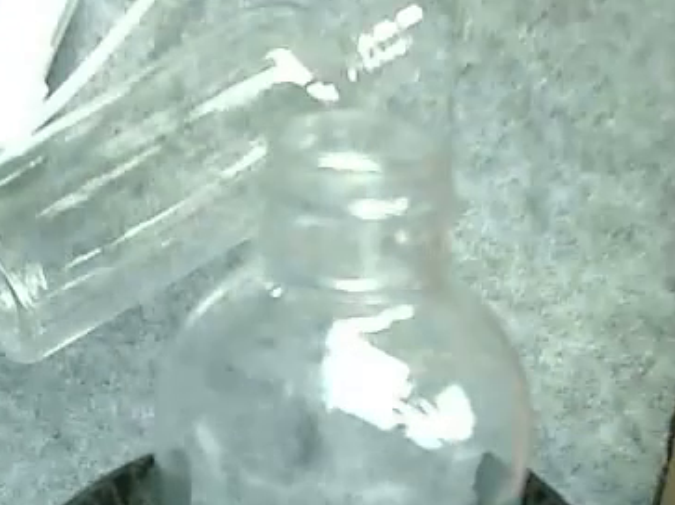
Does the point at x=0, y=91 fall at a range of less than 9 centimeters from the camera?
No
